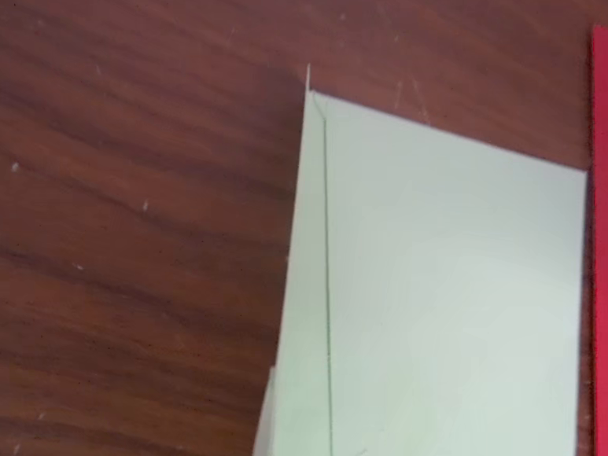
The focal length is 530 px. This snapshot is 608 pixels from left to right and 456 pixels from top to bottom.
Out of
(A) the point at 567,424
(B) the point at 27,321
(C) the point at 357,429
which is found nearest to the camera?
(B) the point at 27,321

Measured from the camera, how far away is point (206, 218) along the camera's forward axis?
0.503 ft

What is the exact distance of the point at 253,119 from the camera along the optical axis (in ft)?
0.539

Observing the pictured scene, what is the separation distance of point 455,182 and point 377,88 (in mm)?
39

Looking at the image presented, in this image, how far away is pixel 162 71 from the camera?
0.519 ft

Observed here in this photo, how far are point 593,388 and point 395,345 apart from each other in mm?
82

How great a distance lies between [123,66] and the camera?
155mm

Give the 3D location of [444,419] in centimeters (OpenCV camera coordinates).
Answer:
(4.5, 5.8, 16.3)

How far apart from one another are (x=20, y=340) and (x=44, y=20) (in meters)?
0.079

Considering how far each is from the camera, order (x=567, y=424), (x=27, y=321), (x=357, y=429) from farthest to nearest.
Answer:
(x=567, y=424)
(x=357, y=429)
(x=27, y=321)

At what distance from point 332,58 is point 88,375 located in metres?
0.115

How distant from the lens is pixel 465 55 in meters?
0.194

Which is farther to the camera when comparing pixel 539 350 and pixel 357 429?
pixel 539 350

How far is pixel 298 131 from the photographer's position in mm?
168

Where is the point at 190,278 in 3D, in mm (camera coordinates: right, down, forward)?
(-31, 14, 148)

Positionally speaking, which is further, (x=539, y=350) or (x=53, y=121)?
(x=539, y=350)

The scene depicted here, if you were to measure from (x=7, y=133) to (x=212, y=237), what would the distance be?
2.23 inches

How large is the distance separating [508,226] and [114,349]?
134 mm

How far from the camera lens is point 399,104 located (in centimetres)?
18.1

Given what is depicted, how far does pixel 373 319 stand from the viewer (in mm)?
163

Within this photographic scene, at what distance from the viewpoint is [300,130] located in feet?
0.552

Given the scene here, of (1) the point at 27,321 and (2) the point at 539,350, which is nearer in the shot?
(1) the point at 27,321

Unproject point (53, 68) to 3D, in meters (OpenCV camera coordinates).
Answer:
(-0.066, -0.038, 0.149)
